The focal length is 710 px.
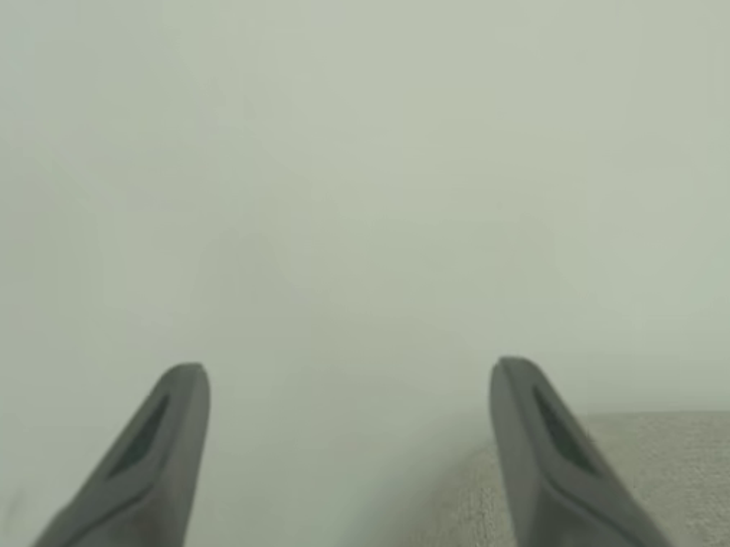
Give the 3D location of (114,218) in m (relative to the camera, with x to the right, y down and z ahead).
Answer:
(-0.128, -0.028, 0.360)

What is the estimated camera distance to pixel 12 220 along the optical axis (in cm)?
35.6

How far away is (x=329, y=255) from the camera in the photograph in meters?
0.376

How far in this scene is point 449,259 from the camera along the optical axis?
38.3cm

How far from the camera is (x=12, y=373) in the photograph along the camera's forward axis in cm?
39.0

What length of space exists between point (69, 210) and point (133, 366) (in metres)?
0.095

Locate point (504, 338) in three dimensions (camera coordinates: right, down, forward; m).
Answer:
(0.077, 0.037, 0.403)

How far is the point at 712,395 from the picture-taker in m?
0.427

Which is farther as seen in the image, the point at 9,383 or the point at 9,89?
the point at 9,383

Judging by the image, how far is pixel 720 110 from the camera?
36.2 cm

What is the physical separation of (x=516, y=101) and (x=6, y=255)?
268 mm

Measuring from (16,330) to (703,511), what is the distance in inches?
13.77

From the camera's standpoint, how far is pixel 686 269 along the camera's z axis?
39.5 cm

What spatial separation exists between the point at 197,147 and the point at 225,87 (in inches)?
1.25

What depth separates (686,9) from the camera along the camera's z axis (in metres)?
0.342

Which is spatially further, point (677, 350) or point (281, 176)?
point (677, 350)
